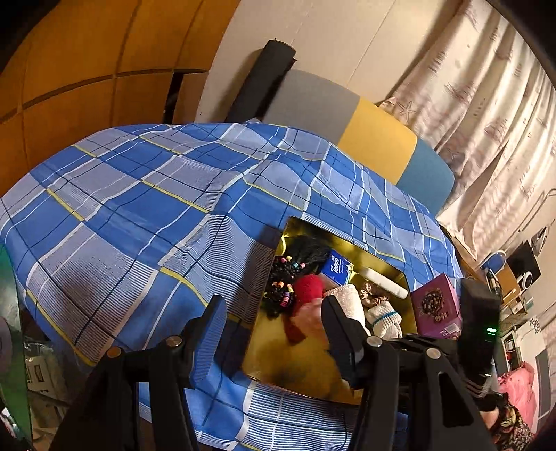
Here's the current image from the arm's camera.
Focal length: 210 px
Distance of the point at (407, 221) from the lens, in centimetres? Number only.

77.0

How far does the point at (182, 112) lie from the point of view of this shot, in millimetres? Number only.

986

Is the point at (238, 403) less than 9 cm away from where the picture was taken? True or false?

False.

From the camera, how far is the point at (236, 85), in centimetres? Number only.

103.9

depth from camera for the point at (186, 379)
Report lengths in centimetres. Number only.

6.2

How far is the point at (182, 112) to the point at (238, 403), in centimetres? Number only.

131.4

